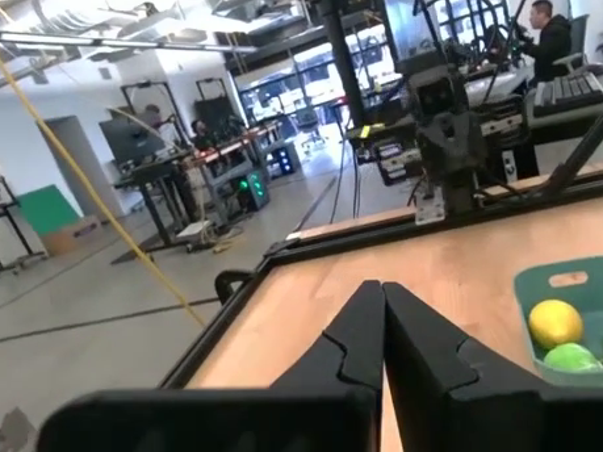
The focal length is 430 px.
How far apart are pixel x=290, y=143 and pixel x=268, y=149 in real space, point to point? approximately 0.28m
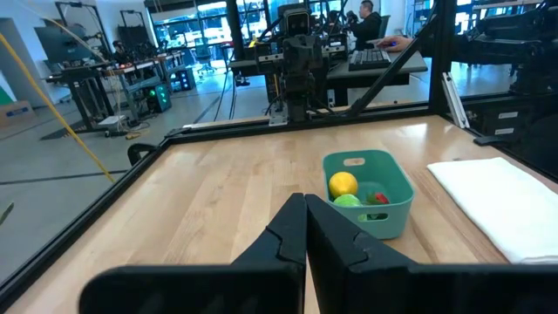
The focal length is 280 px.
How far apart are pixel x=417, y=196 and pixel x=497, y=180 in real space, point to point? approximately 0.12m
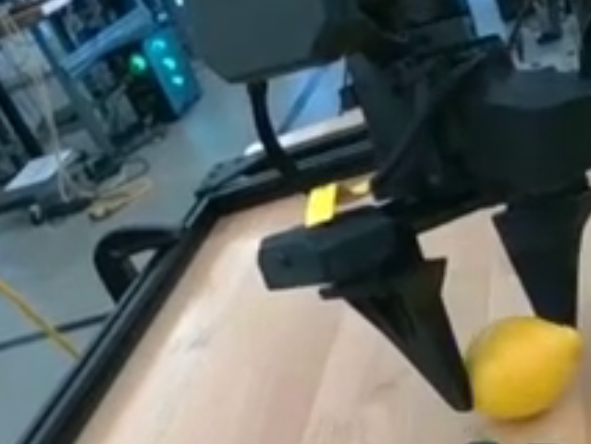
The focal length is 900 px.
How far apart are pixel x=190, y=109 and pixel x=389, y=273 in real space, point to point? approximately 5.03m
